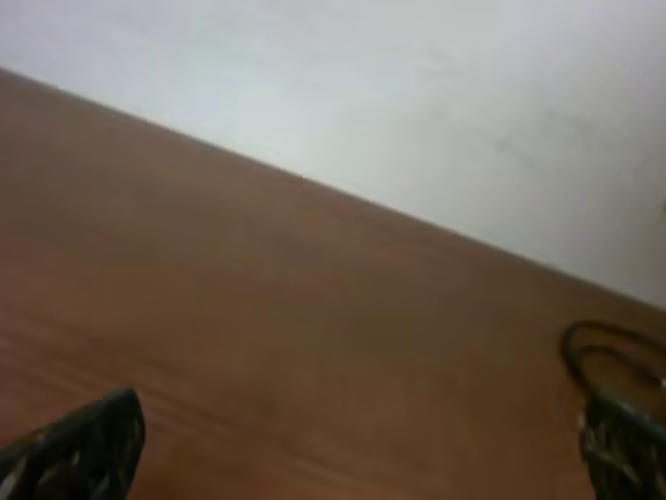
Compute the depth of the spot at [483, 34] in camera coordinates. In mm, please. 517 millimeters
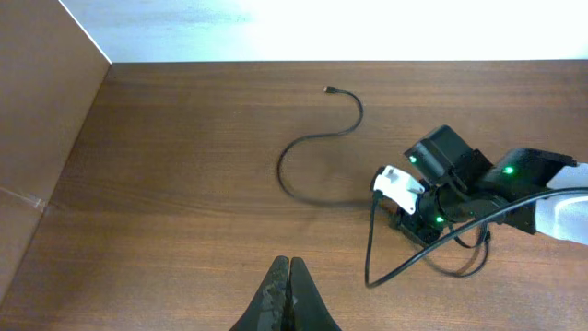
Compute the depth of the spot at [516, 192] in camera coordinates. In mm, please. 294 millimeters
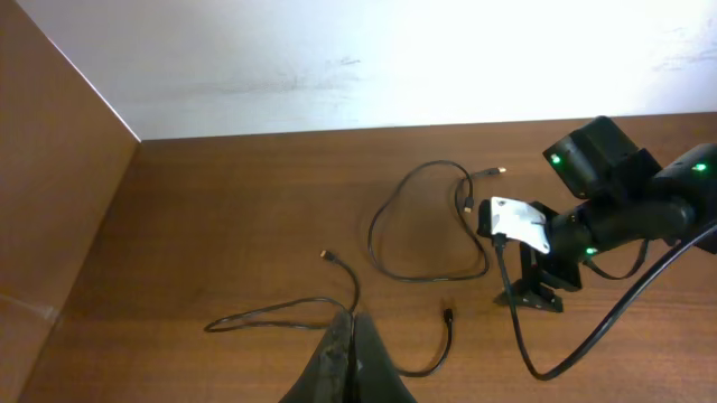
Compute the depth of the spot at [477, 94] in camera coordinates. In mm, please. 743 millimeters
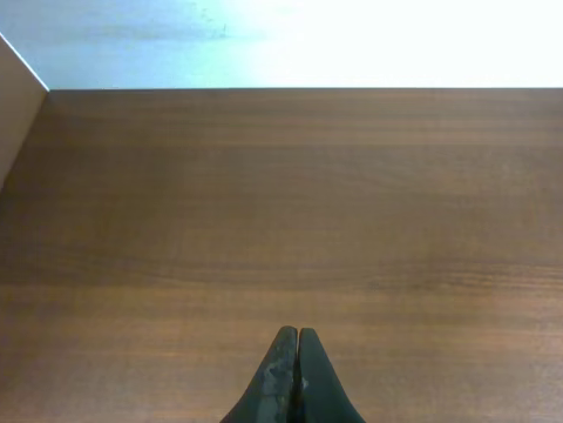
Compute the depth of the spot at [329, 337] in camera coordinates. In mm, please. 542 millimeters
